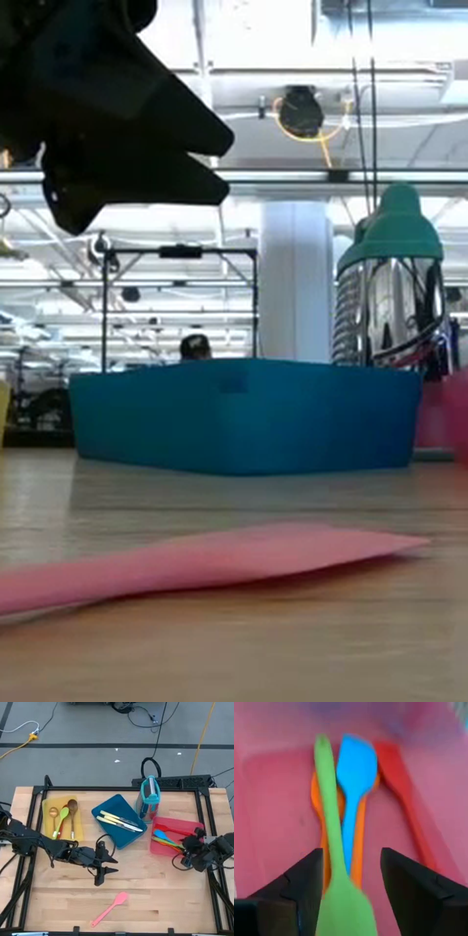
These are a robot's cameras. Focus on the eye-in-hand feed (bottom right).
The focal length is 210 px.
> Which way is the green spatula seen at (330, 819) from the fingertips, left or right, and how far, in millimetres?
left: 11 millimetres
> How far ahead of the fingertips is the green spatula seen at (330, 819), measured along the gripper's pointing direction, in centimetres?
about 6.2 centimetres
